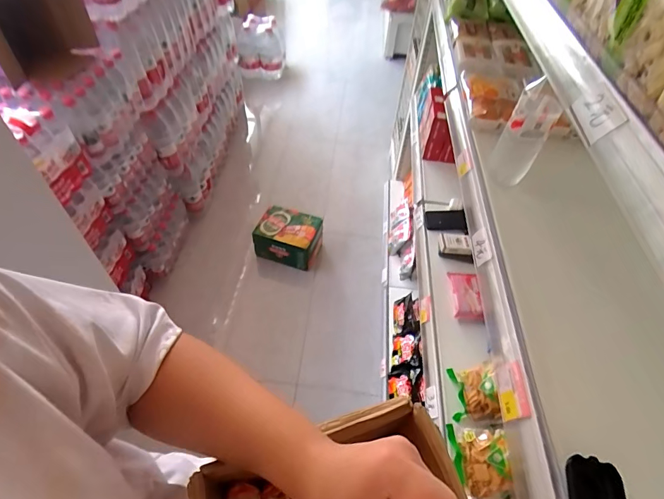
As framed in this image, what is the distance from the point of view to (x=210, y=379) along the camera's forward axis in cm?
36.7

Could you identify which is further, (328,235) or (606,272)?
(328,235)

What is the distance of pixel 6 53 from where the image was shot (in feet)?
3.22

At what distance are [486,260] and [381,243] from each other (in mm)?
1204

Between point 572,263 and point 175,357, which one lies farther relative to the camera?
point 572,263

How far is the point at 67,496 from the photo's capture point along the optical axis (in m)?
0.23

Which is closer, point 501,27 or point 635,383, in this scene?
point 635,383

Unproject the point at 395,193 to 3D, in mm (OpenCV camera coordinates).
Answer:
(331, -295, 2025)

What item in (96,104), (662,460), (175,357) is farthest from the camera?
(96,104)

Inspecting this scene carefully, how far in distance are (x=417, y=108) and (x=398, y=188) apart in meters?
0.52

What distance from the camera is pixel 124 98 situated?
1.24 meters

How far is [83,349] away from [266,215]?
1.54 m

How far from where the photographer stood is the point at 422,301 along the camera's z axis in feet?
3.45

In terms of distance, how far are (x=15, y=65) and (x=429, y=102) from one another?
124.9cm

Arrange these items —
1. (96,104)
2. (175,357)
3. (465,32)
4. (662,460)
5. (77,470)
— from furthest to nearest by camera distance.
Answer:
1. (96,104)
2. (465,32)
3. (662,460)
4. (175,357)
5. (77,470)

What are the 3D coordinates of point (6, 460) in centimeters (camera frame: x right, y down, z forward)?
(-17.2, 11.2, 20.4)

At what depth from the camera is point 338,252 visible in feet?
6.57

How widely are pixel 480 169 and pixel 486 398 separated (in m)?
0.47

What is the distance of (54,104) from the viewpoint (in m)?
1.10

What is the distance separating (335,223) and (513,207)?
144.2cm

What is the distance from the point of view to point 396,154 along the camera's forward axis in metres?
2.00

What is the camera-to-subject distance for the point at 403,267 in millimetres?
1619

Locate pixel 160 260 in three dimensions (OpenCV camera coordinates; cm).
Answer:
(-76.7, 4.8, 172.5)
